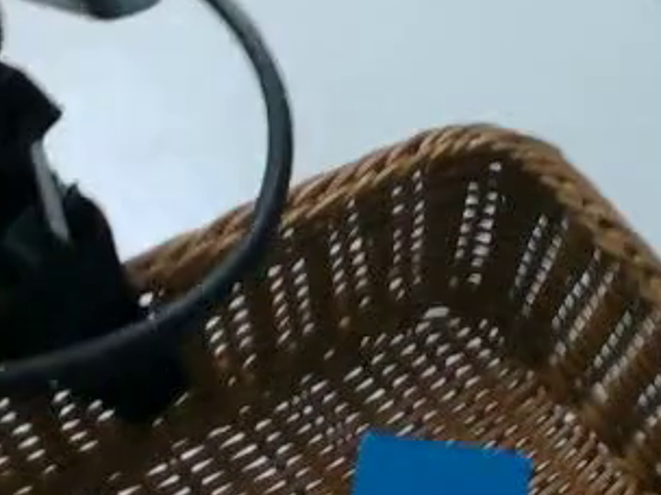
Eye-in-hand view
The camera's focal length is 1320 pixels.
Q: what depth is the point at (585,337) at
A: About 49.1 cm
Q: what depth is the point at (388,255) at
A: About 51.0 cm
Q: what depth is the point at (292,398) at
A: About 52.0 cm
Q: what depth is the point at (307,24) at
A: About 76.8 cm
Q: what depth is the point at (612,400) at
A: About 48.8 cm
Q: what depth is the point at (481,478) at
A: About 38.2 cm
